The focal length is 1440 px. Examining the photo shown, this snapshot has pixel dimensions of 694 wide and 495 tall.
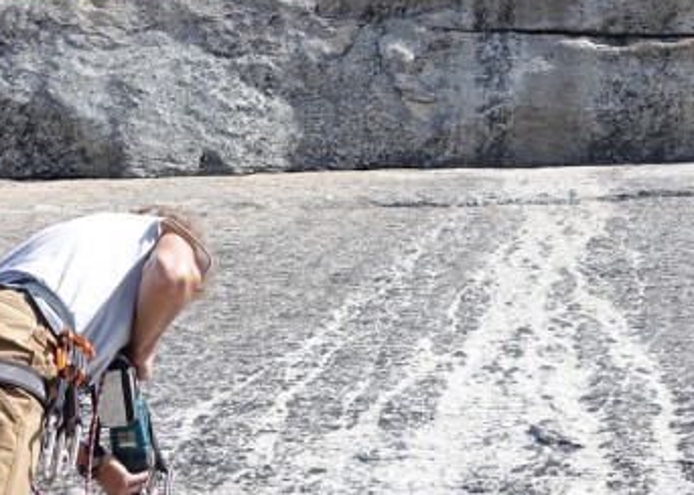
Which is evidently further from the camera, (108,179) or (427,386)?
(108,179)

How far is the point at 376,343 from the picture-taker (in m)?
5.60

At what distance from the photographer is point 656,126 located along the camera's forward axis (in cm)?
1154

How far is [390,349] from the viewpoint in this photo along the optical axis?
5.50 meters

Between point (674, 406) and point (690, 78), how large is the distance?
754 cm

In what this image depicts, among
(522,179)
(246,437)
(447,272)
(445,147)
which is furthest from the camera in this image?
(445,147)

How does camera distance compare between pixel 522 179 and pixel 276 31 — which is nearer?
pixel 522 179

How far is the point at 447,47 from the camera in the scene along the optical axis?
11.8m

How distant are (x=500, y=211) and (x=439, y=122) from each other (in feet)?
10.8

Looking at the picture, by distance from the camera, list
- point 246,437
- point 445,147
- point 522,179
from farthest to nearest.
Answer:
point 445,147 → point 522,179 → point 246,437

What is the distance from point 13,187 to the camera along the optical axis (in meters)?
10.4

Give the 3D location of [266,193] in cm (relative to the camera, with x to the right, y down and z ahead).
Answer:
(-53, -35, 943)

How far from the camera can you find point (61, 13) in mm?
11619

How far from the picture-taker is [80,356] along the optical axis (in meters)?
2.98

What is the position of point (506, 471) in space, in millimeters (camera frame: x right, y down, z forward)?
(453, 637, 4092)

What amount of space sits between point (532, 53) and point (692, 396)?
7.47 m

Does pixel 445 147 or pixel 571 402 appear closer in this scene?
pixel 571 402

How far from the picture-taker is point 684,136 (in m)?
11.5

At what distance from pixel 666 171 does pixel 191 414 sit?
573 cm

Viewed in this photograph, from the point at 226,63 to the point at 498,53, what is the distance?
2.23 m

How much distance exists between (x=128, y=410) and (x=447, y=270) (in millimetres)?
3593

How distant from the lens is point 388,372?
17.0 feet

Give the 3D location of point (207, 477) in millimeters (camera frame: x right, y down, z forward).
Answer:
(-411, 680, 4262)
